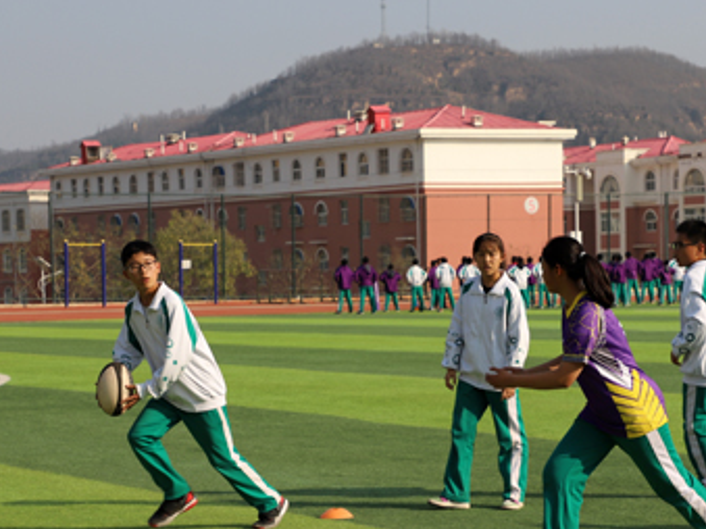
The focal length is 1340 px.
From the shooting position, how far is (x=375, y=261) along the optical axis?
7801 cm

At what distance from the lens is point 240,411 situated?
14.0m

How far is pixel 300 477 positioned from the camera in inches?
387

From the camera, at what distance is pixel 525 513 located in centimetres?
844

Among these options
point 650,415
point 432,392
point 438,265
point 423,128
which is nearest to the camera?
point 650,415

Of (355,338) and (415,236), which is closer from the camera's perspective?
(355,338)

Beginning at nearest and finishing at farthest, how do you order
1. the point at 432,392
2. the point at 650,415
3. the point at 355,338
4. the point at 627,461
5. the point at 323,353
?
the point at 650,415, the point at 627,461, the point at 432,392, the point at 323,353, the point at 355,338

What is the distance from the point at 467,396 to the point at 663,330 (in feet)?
65.0

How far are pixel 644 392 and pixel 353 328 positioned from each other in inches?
988

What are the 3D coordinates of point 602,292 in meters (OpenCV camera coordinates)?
(1.12, 0.13, 5.97)

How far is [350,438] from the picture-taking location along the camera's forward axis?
1186 centimetres

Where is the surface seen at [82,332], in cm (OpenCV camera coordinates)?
(-613, 154, 3072)

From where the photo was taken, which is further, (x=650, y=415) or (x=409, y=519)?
(x=409, y=519)

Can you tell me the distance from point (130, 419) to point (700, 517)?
8140 mm

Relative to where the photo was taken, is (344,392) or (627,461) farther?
(344,392)

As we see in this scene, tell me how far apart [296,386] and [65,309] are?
2816cm

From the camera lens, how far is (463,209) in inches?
3063

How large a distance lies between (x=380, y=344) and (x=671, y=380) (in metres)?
8.71

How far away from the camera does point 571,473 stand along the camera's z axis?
611cm

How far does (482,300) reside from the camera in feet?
28.4

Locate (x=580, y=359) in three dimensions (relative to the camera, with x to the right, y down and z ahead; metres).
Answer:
(1.01, 0.42, 5.94)

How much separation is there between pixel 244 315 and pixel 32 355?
16.9 m

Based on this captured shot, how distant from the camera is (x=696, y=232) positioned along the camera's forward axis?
341 inches
